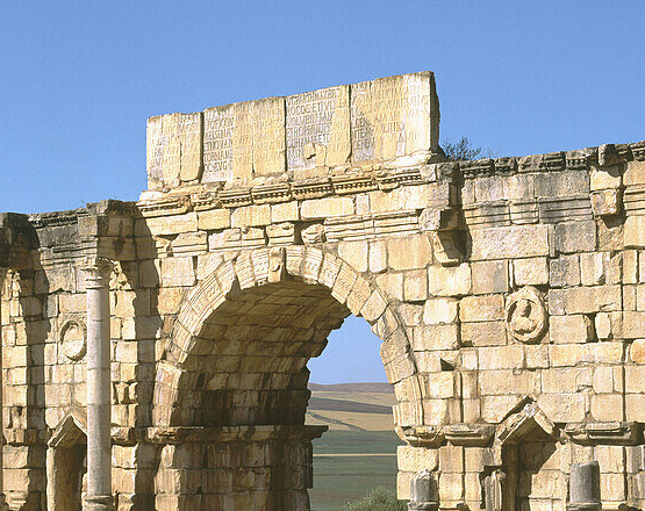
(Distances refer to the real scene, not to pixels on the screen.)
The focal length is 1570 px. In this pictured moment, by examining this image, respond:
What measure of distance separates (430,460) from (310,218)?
9.05 ft

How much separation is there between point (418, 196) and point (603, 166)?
2.03m

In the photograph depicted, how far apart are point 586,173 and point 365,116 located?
8.69 ft

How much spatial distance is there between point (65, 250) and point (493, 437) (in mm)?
5910

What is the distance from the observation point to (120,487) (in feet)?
54.4

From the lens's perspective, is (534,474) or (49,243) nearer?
(534,474)

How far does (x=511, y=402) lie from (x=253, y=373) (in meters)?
4.01

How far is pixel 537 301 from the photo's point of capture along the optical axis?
13.9m

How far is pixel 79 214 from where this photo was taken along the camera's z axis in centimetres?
1724

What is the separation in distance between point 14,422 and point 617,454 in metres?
7.55

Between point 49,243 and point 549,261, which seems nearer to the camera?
point 549,261

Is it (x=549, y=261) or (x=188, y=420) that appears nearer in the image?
(x=549, y=261)

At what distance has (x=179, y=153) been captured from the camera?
16.8 m

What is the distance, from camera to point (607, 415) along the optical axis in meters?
13.3

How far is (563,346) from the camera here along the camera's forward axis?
13666 mm

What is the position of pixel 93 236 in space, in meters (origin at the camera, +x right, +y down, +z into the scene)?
(-2.41, -0.20, 16.53)

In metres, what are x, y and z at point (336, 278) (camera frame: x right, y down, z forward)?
(0.14, 0.22, 15.29)

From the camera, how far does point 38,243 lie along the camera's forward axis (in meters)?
17.9

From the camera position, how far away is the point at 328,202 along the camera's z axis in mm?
15454

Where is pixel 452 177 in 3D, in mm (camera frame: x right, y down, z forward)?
(1197, -720, 14459)

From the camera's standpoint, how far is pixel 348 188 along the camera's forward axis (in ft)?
50.2
